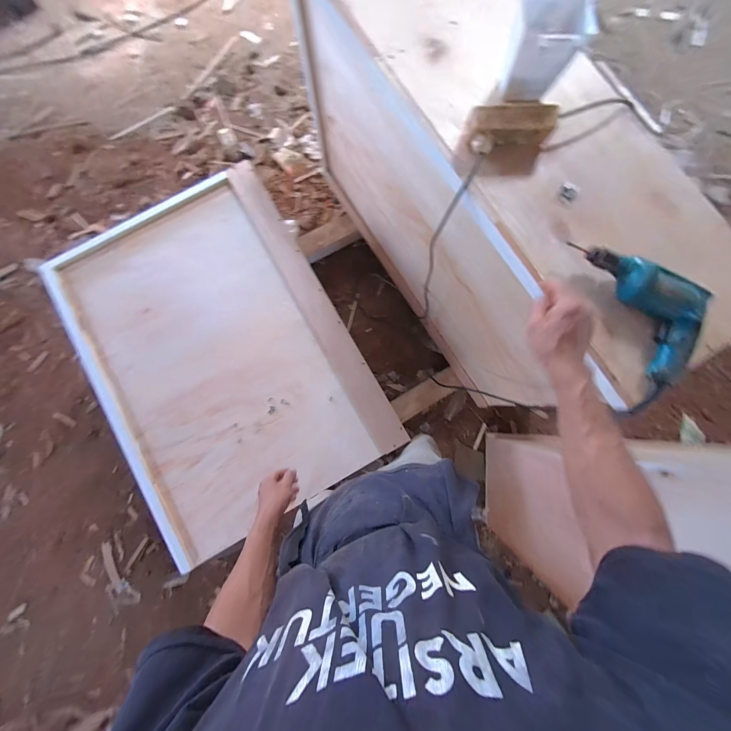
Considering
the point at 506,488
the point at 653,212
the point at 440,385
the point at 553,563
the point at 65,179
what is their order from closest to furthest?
the point at 653,212 → the point at 553,563 → the point at 506,488 → the point at 440,385 → the point at 65,179

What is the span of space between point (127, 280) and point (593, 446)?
124.3cm

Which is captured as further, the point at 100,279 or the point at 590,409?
the point at 100,279

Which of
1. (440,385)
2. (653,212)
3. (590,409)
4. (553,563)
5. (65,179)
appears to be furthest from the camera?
(65,179)

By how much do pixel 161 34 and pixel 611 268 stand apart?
248.5cm

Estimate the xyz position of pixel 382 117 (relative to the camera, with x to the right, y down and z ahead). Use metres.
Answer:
(0.042, -0.607, 0.752)

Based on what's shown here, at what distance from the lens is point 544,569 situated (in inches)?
36.56

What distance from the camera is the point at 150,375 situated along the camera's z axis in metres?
0.93

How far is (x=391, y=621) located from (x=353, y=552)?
12.9 cm

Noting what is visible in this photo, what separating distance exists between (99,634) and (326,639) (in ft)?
6.12

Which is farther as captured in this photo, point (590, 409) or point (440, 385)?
point (440, 385)

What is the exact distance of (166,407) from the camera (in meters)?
0.92

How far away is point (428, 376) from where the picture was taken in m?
1.35

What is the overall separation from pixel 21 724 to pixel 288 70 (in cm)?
327.3

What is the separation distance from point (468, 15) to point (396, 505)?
3.165 feet

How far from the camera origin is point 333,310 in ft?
3.07

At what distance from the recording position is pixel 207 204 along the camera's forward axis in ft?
3.31

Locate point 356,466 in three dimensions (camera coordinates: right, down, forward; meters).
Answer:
(-0.025, 0.296, 0.901)

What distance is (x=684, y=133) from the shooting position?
148.4cm

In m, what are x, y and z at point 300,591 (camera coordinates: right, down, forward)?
(-0.065, 0.227, 0.309)

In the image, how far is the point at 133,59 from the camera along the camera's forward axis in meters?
1.60

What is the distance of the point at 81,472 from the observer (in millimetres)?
1328

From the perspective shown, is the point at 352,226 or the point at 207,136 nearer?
the point at 352,226
